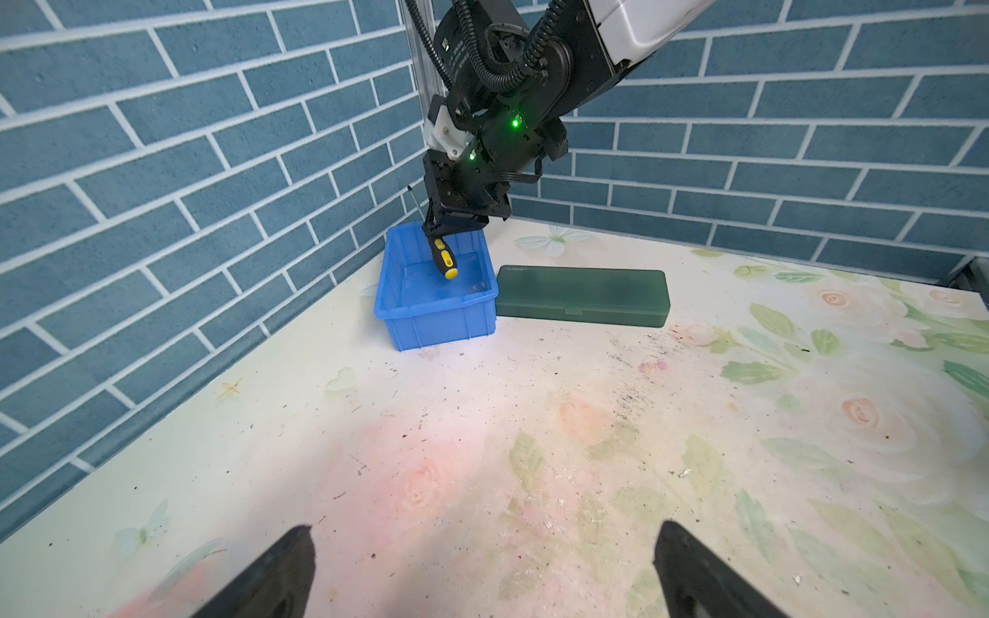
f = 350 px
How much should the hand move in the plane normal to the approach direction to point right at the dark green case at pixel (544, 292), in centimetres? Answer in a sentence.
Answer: In the tool frame, pointing the fingers straight at the dark green case at pixel (544, 292) calls for a shift of 6.8 cm right and 6.9 cm down.
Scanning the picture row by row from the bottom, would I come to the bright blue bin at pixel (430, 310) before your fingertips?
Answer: No.
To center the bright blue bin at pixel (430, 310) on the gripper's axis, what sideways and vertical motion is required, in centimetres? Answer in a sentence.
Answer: Move the gripper 5.8 cm left and 6.5 cm down.
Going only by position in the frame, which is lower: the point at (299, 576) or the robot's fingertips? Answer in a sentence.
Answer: The point at (299, 576) is lower in the frame.
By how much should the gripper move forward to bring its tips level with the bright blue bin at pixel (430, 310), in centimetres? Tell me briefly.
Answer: Looks like 26.2 cm.
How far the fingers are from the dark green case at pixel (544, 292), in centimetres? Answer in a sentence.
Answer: I estimate 33.2 cm.
